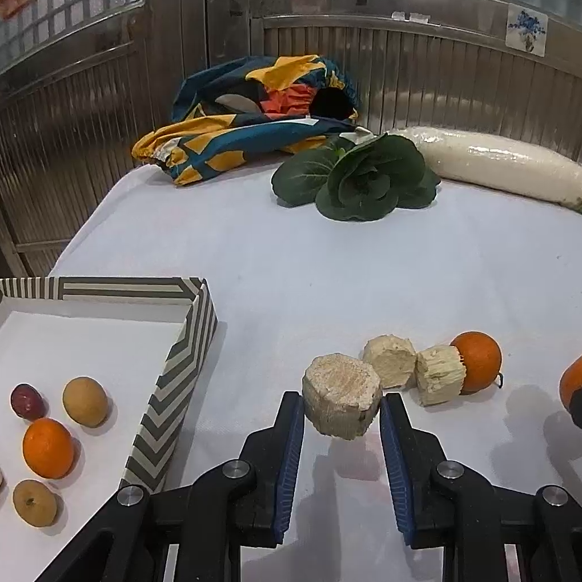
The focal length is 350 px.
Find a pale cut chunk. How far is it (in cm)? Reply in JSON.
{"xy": [342, 390], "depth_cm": 11.4}
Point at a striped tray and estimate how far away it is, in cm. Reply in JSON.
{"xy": [159, 431], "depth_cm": 13.4}
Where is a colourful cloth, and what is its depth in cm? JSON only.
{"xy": [228, 135], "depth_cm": 35.9}
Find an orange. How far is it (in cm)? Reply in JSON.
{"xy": [482, 358], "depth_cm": 16.5}
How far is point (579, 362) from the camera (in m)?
0.130
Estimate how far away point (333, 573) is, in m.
0.117
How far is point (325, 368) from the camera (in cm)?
11.9
